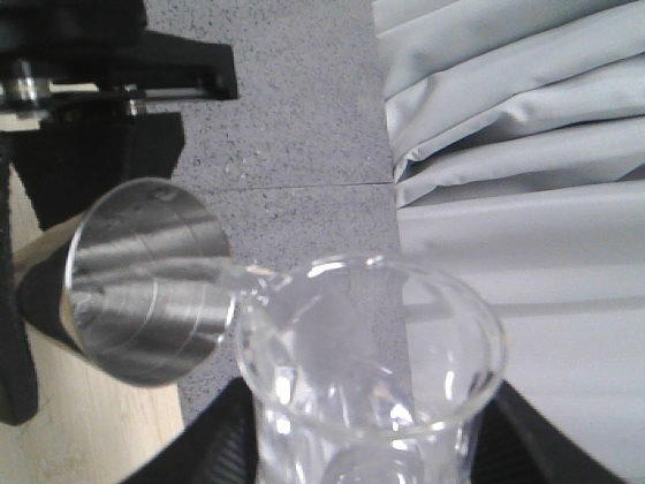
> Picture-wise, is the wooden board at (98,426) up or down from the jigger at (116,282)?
Down
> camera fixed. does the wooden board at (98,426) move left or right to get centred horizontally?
Right
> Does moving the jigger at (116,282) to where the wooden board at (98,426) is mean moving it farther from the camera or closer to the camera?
Farther
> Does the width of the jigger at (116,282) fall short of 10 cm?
Yep
